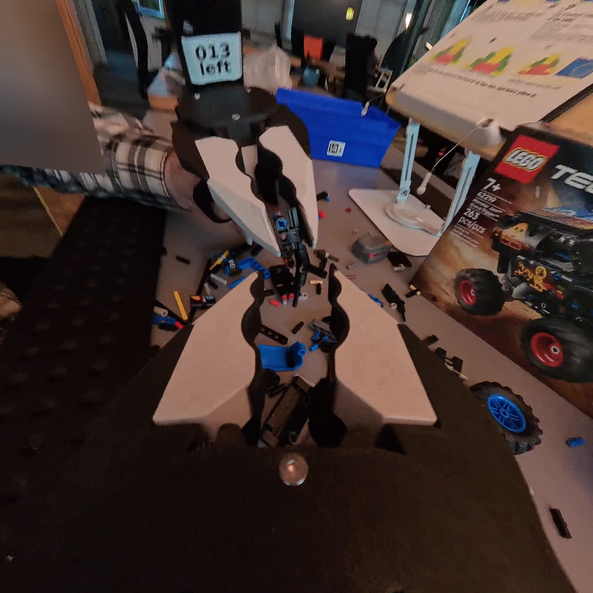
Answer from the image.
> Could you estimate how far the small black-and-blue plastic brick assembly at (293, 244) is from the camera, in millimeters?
Depth: 144 mm.
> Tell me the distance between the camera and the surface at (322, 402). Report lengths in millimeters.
Around 207 mm.
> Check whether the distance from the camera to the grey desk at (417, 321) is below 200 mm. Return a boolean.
false
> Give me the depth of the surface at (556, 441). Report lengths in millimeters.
It's 224 mm away.
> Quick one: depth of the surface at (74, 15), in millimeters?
It's 567 mm away.
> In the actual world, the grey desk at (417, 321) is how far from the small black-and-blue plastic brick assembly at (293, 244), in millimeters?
Somewhere around 222 mm.
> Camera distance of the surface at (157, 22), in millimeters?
3916 mm from the camera.
